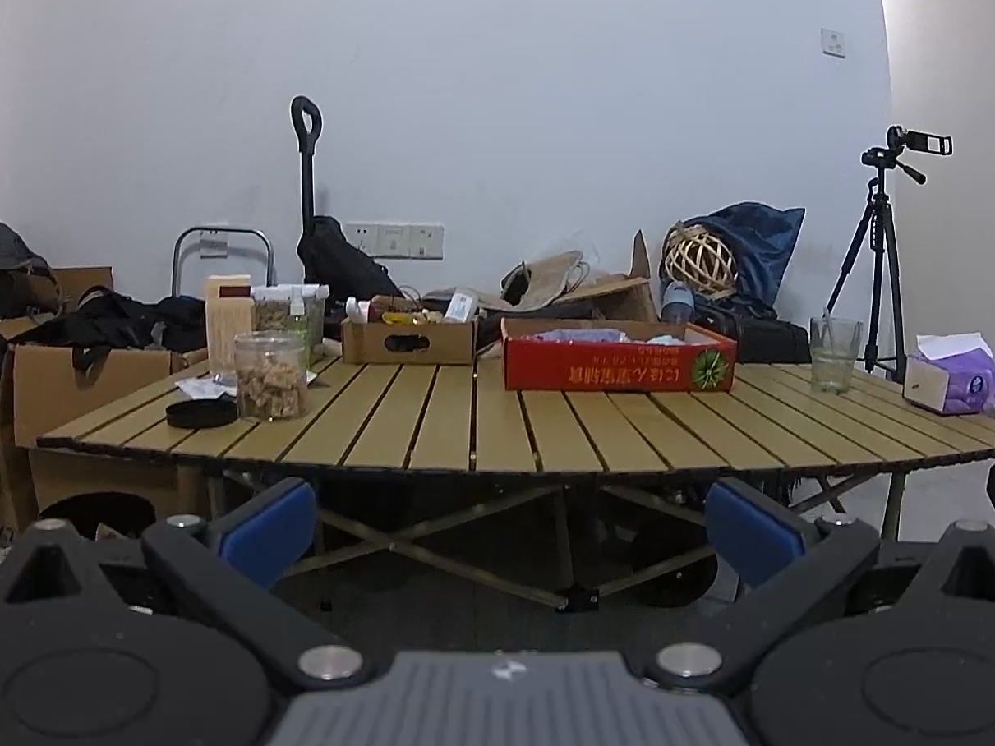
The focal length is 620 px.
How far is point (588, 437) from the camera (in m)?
0.633
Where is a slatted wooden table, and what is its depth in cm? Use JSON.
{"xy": [519, 430], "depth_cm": 64.8}
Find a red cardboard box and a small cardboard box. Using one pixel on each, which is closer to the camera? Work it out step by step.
Red cardboard box: at (618, 366), depth ~ 82.4 cm
Small cardboard box: at (408, 340), depth ~ 98.2 cm
Compare the depths: 82.4 < 98.2
Closer to the camera: red cardboard box
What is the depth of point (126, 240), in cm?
149.1
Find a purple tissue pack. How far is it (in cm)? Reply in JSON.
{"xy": [955, 385], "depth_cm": 67.0}
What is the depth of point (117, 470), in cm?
93.9
